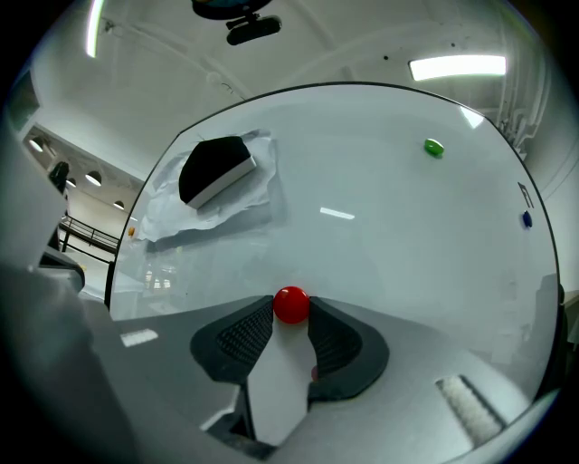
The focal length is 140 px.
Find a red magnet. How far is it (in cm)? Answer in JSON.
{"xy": [290, 302], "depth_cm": 9.1}
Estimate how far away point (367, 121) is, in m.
0.164
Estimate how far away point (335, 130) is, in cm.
16.9
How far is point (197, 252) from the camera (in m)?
0.149
